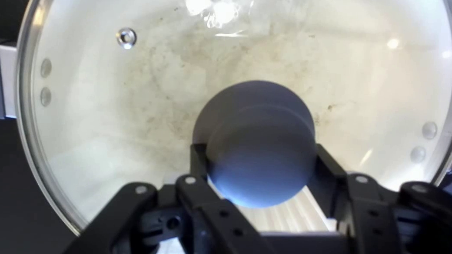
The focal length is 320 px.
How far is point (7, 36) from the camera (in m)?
0.238
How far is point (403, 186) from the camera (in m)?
0.121
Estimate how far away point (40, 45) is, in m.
0.176
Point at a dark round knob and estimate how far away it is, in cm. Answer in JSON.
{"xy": [256, 139], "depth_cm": 14.3}
